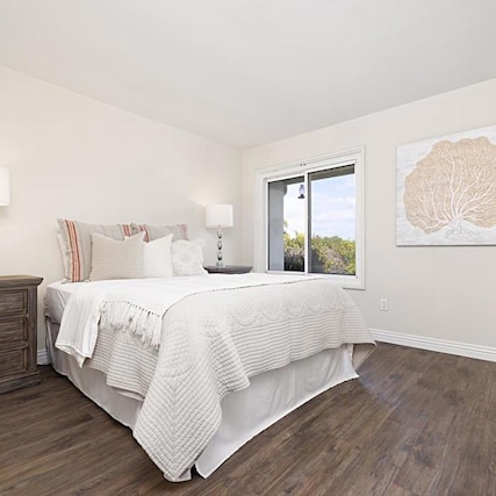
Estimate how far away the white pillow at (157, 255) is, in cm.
299.2
